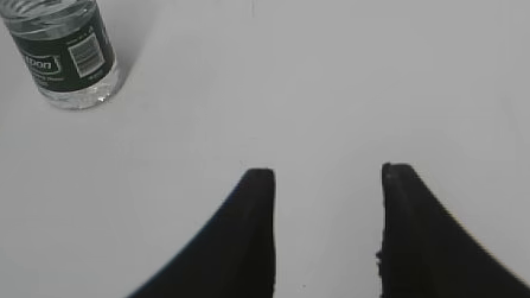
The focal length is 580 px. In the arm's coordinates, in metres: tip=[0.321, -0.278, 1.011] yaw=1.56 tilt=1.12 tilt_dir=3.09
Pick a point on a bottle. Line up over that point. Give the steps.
Bottle: pixel (56, 30)
Where the gripper would land: below the image
Offset right in the image ≈ -0.154 m
Offset up in the image ≈ 0.209 m
Image right, in the arm's axes = (cos(yaw), sin(yaw)) = (cos(1.56), sin(1.56)) = (0.011, 1.000)
Image up, in the arm's axes = (-sin(yaw), cos(yaw)) = (-1.000, 0.011)
Move = offset right × image right + offset up × image up = -0.154 × (0.011, 1.000) + 0.209 × (-1.000, 0.011) = (-0.211, -0.152) m
Target = tip + move = (0.321, -0.278) + (-0.211, -0.152) = (0.110, -0.430) m
Length of the move = √((-0.211)² + (-0.152)²) = 0.260 m
Lined up before the move (within 0.02 m)? 0.260 ≥ 0.02, so no
